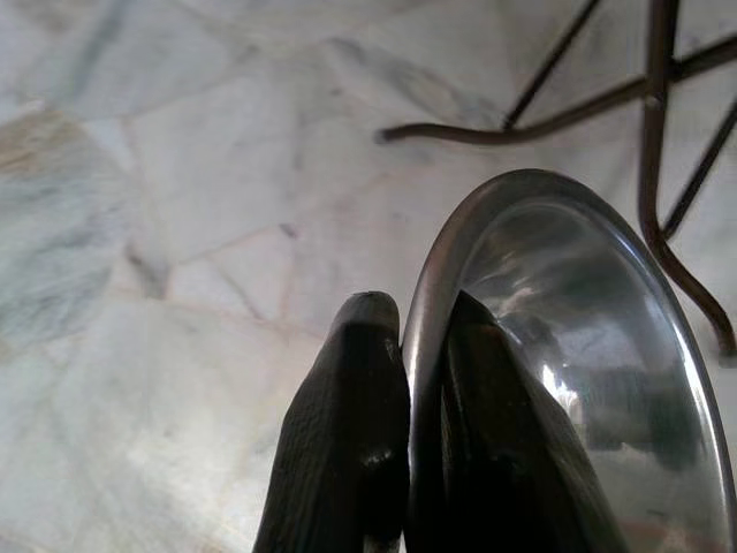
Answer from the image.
The point at (257, 410) is how far from the camera? (Unit: mm) Roughly is fine.
=> 705
How distant is the point at (154, 149) from the point at (197, 474)? (Unit: mm) Roughly is fine.
=> 573
Checking: how far is the point at (666, 460) from my camera right now? (Unit: mm) Roughly is fine.
=> 156
Checking: how far is the point at (197, 474) from my camera right now? (Unit: mm) Roughly is fine.
=> 682
Which one is less deep in the scene, the point at (154, 149) or the point at (136, 525)?
=> point at (136, 525)
